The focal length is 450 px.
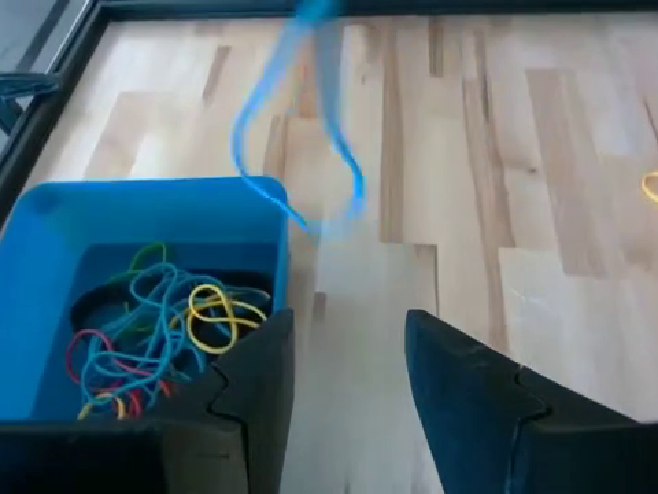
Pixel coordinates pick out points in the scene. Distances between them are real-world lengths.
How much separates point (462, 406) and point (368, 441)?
0.701 feet

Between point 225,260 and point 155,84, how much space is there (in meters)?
0.230

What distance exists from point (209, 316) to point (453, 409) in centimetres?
22.8

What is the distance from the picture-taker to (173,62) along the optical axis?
46.0cm

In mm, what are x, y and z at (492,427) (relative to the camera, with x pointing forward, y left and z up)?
(66, -24, -27)

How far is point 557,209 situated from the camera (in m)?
0.345

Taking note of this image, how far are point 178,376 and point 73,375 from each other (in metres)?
0.077

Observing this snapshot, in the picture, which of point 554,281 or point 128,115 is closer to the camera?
point 554,281

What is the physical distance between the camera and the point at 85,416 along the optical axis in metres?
0.269

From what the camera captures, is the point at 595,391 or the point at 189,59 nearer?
the point at 595,391

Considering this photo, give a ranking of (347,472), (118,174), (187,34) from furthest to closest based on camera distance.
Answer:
(187,34) > (118,174) > (347,472)

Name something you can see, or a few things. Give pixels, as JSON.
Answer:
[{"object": "blue rubber band", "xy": [331, 126]}]

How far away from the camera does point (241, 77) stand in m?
0.441

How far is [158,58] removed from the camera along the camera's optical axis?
46.4 cm

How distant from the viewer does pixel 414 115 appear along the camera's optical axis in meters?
0.402

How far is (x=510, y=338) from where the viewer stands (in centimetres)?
29.7

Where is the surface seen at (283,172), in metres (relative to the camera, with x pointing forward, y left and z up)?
(0.377, 0.040, 0.063)

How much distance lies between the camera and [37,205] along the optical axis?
303 mm
